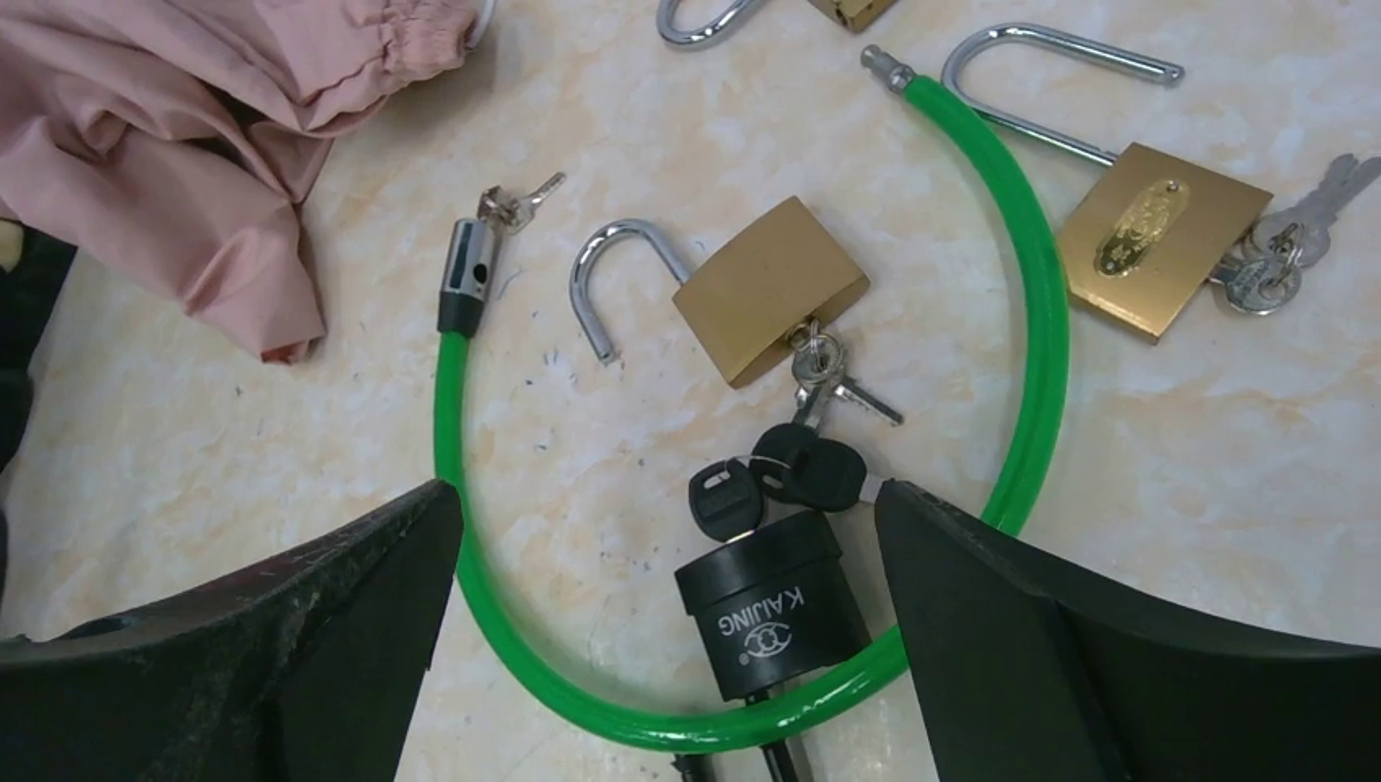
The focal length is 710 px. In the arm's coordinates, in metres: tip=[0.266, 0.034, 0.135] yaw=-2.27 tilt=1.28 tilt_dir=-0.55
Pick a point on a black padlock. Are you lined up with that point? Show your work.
Black padlock: at (769, 601)
Spot straight below the gripper: (802, 556)
Offset right in the image: about -0.012 m
Offset up in the image: about -0.014 m
Image right, in the arm's axes = (cos(yaw), sin(yaw)) = (cos(-2.27), sin(-2.27)) = (-0.644, -0.765)
Image up, in the arm's axes = (-sin(yaw), cos(yaw)) = (0.765, -0.644)
Move = offset right * image right + offset up * image up = -0.012 * (-0.644, -0.765) + (-0.014) * (0.765, -0.644) = (-0.003, 0.018) m
Target = tip + move = (0.266, 0.034) + (-0.003, 0.018) = (0.263, 0.052) m
Length of the move = sqrt((-0.003)^2 + 0.018^2) = 0.018 m
Lined up (within 0.02 m)? 0.018 < 0.02, so yes
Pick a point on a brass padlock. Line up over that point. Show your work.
Brass padlock: at (1166, 212)
Spot straight below the gripper: (802, 556)
Offset right in the image: about 0.125 m
Offset up in the image: about 0.104 m
Image right, in the arm's axes = (cos(yaw), sin(yaw)) = (cos(-2.27), sin(-2.27)) = (-0.644, -0.765)
Image up, in the arm's axes = (-sin(yaw), cos(yaw)) = (0.765, -0.644)
Move = offset right * image right + offset up * image up = 0.125 * (-0.644, -0.765) + 0.104 * (0.765, -0.644) = (-0.001, -0.163) m
Target = tip + move = (0.266, 0.034) + (-0.001, -0.163) = (0.265, -0.129) m
Length of the move = sqrt((-0.001)^2 + (-0.163)^2) = 0.163 m
Lined up before moving (within 0.02 m)? 0.163 >= 0.02, so no
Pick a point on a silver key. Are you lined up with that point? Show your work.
Silver key: at (1349, 175)
Spot straight below the gripper: (802, 556)
Offset right in the image: about 0.175 m
Offset up in the image: about 0.108 m
Image right, in the arm's axes = (cos(yaw), sin(yaw)) = (cos(-2.27), sin(-2.27)) = (-0.644, -0.765)
Image up, in the arm's axes = (-sin(yaw), cos(yaw)) = (0.765, -0.644)
Move = offset right * image right + offset up * image up = 0.175 * (-0.644, -0.765) + 0.108 * (0.765, -0.644) = (-0.030, -0.203) m
Target = tip + move = (0.266, 0.034) + (-0.030, -0.203) = (0.236, -0.169) m
Length of the move = sqrt((-0.030)^2 + (-0.203)^2) = 0.205 m
Lined up (within 0.02 m)? 0.205 >= 0.02, so no
